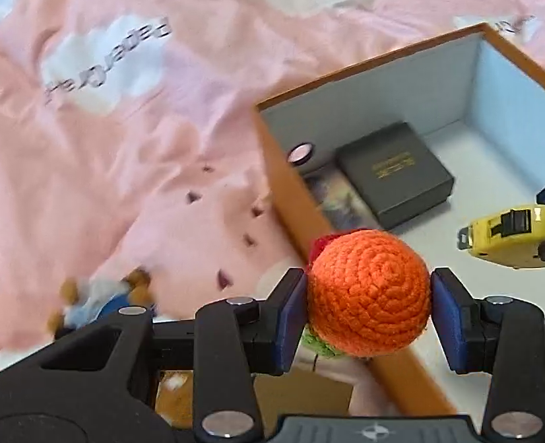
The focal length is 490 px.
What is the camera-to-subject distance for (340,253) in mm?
140

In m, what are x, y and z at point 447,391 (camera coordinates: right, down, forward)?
(0.111, 0.116, 0.301)

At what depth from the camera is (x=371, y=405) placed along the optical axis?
11.89 inches

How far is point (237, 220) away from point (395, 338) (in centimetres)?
26.5

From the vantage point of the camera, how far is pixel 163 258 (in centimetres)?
35.7

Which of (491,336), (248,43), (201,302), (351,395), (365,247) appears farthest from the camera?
(248,43)

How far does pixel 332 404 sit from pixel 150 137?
0.302 metres

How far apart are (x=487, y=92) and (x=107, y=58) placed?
386 millimetres

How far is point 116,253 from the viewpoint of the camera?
0.371 meters

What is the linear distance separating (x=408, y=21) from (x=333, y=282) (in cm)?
54.7

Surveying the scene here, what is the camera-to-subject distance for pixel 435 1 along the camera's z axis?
2.022ft

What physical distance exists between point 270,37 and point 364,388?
1.201 feet

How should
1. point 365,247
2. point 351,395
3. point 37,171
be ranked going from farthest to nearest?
point 37,171 > point 351,395 > point 365,247

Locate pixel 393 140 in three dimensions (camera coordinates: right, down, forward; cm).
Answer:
(10.2, -6.9, 40.6)

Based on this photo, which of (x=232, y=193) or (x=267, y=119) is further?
(x=232, y=193)

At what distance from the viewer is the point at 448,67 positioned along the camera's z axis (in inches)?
15.13

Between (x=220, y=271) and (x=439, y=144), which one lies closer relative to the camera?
(x=220, y=271)

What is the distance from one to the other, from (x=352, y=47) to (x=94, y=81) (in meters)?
0.291

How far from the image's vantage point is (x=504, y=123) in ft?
1.298

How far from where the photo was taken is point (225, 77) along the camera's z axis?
0.455 meters

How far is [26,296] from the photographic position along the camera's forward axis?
0.337m

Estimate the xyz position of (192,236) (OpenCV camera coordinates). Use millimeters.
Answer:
(-60, 12, 365)

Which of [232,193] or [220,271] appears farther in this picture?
[232,193]
